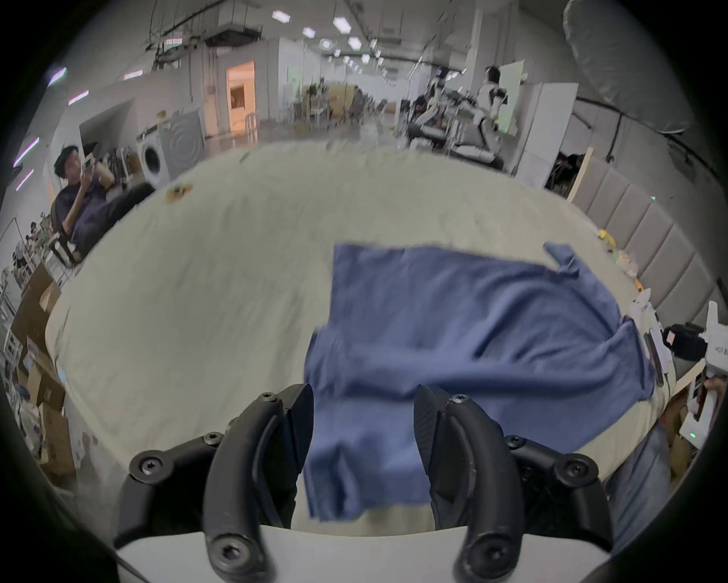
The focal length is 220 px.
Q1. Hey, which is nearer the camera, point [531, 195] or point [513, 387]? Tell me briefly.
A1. Point [513, 387] is closest.

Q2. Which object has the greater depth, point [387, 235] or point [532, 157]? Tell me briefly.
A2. Looks like point [532, 157].

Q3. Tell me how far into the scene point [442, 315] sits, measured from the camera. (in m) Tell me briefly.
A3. 0.226 m, roughly.

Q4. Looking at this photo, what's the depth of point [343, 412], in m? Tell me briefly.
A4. Close to 0.159 m.

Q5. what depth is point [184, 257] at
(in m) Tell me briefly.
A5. 0.261 m or so.

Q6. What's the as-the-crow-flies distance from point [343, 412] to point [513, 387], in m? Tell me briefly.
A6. It comes to 0.165 m.

